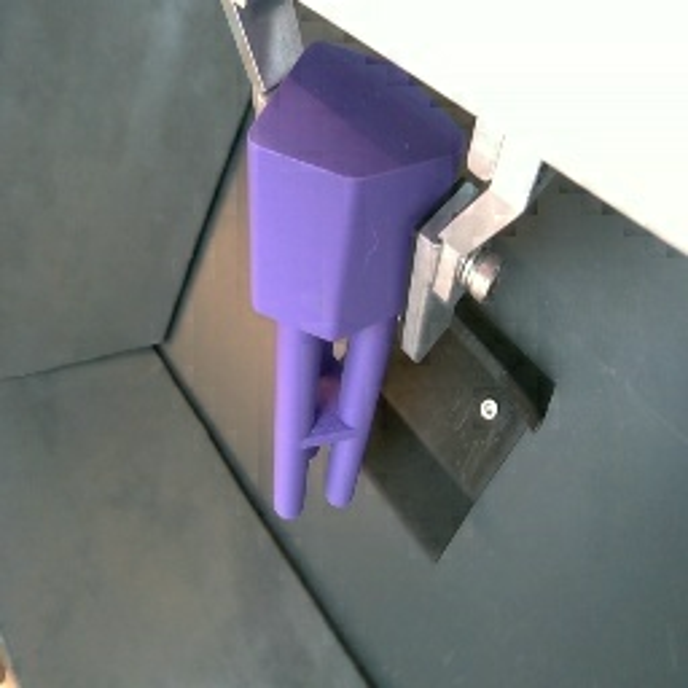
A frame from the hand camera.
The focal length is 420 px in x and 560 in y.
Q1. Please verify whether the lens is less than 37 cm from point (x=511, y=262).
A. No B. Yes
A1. B

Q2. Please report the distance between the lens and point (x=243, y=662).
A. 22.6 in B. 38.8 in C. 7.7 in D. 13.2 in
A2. D

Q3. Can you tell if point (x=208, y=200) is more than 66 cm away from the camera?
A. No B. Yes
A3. A

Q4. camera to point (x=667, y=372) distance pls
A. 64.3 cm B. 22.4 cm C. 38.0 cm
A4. B

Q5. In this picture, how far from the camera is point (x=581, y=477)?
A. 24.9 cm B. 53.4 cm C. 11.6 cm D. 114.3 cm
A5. A

